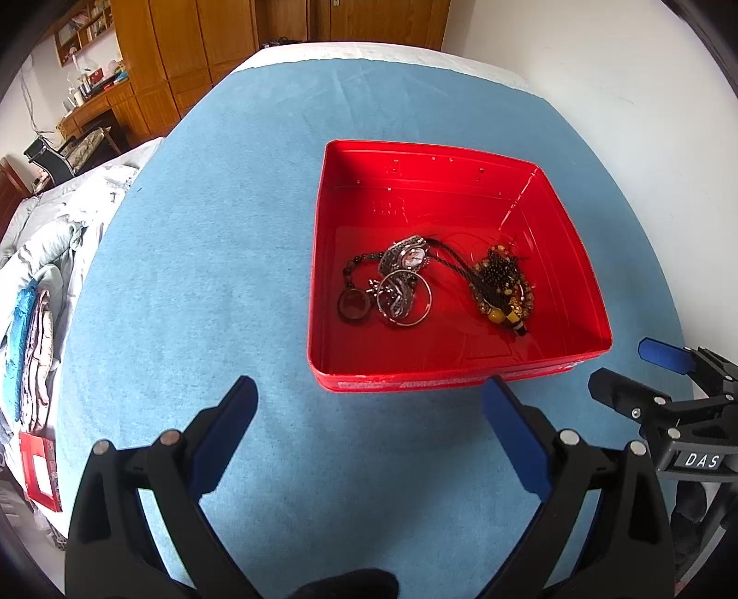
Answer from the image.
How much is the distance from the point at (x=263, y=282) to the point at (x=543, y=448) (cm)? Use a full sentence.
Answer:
The segment joining the point at (x=263, y=282) and the point at (x=543, y=448) has a length of 24.8 centimeters.
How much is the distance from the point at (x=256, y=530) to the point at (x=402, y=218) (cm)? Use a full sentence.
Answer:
The segment joining the point at (x=256, y=530) and the point at (x=402, y=218) has a length of 32.8 centimeters.
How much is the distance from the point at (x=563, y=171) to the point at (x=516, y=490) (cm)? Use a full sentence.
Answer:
The segment joining the point at (x=563, y=171) and the point at (x=516, y=490) has a length of 51.0 centimeters.
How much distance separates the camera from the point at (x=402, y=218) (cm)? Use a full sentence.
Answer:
Looking through the camera, the point at (x=402, y=218) is about 29.4 centimeters away.
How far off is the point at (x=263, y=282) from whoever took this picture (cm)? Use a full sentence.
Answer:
The range from the camera to the point at (x=263, y=282) is 25.1 centimeters.
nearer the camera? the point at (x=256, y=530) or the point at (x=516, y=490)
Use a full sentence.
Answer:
Comparing how far the point at (x=256, y=530) and the point at (x=516, y=490) are from the camera, the nearer is the point at (x=256, y=530).
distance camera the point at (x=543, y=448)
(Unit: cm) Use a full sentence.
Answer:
The point at (x=543, y=448) sits 6.3 centimeters from the camera.
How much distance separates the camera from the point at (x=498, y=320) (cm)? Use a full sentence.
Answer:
Relative to the camera, the point at (x=498, y=320) sits at a depth of 24.2 centimeters.
